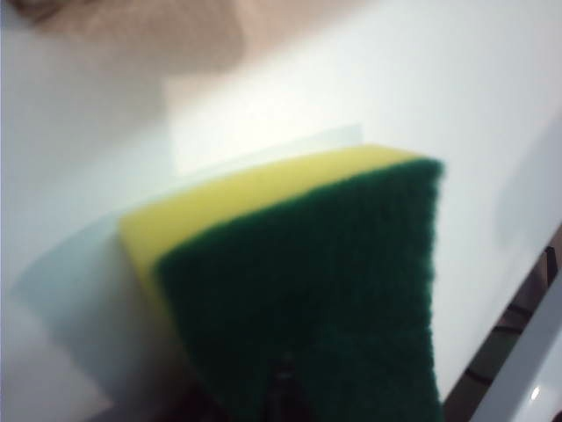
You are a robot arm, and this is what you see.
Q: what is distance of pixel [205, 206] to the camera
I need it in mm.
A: 94
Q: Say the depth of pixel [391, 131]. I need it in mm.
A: 127
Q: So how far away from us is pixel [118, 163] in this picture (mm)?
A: 83
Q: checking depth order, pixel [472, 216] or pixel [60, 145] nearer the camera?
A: pixel [60, 145]
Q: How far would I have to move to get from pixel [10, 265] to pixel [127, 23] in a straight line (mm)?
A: 52
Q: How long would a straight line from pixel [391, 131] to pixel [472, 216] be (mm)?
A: 58
